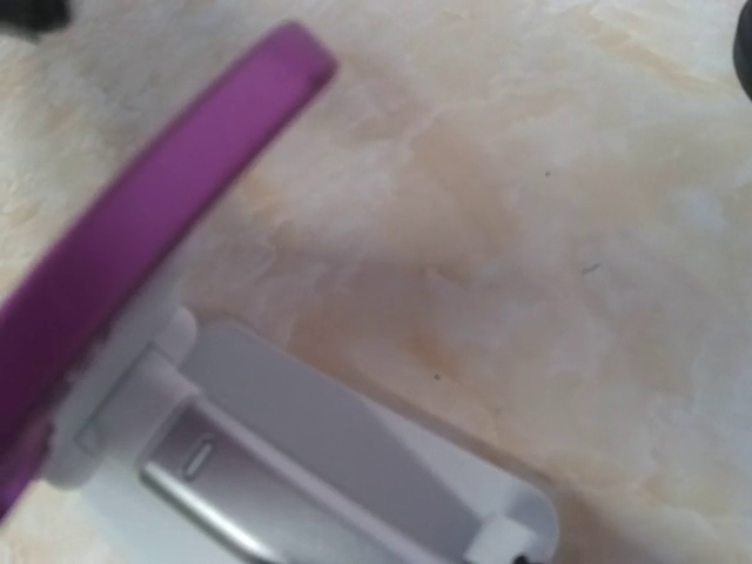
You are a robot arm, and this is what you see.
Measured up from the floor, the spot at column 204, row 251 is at zero millimetres.
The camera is one hundred thirty-three millimetres above the floor.
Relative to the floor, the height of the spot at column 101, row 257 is one hundred four millimetres.
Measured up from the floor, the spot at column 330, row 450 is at fifteen millimetres.
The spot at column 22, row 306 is one hundred six millimetres above the floor.
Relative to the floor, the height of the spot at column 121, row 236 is one hundred four millimetres.
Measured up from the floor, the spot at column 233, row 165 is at one hundred two millimetres.
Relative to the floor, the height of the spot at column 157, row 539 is sixteen millimetres.
